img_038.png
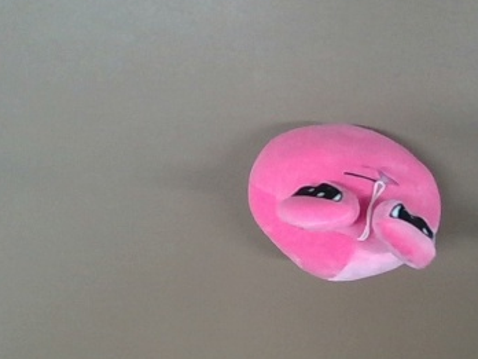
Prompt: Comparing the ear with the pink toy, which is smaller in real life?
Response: the ear

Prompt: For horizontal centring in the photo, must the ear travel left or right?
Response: left

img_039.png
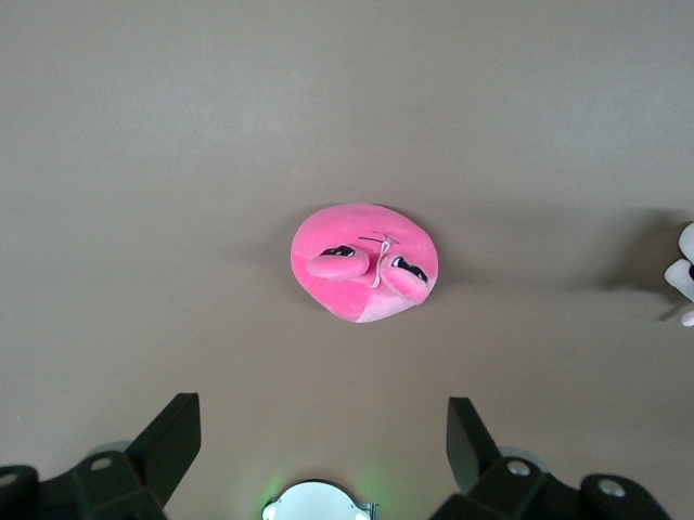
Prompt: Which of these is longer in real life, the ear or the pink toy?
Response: the pink toy

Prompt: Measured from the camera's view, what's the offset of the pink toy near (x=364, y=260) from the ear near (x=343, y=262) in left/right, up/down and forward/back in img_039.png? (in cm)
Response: right 2.2 cm, up 0.2 cm and forward 1.0 cm

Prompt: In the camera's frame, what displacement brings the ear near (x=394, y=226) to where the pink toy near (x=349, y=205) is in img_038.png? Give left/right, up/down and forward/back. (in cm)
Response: left 3.5 cm, up 1.6 cm and back 0.6 cm

